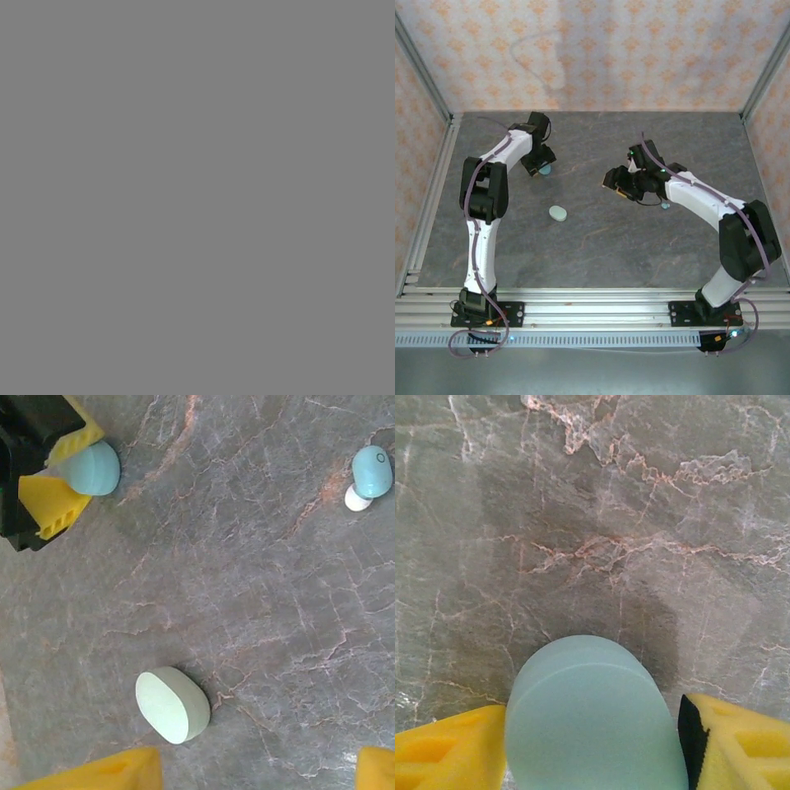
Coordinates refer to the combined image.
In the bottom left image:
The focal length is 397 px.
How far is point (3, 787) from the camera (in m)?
0.631
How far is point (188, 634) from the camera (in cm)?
27.8
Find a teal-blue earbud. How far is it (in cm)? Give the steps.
Pixel: (371, 473)
Edges: (365, 507), (377, 446)
Size in pixels = sqrt((377 - 365)^2 + (507 - 446)^2) = 62 px
Actual size ≈ 2.6 cm
Depth = focal length * actual size / size in pixels = 397 * 2.6 / 62 = 16.6 cm
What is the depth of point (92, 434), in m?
0.269
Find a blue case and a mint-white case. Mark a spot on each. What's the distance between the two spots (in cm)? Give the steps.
Blue case: pixel (96, 467), depth ≈ 28.4 cm
Mint-white case: pixel (172, 704), depth ≈ 26.2 cm
Gap in the image plane ≈ 17.6 cm
Depth gap = 28.4 - 26.2 = 2.2 cm
Total distance = sqrt(gap in the image plane^2 + depth gap^2) = sqrt(17.6^2 + 2.2^2) = 17.7 cm
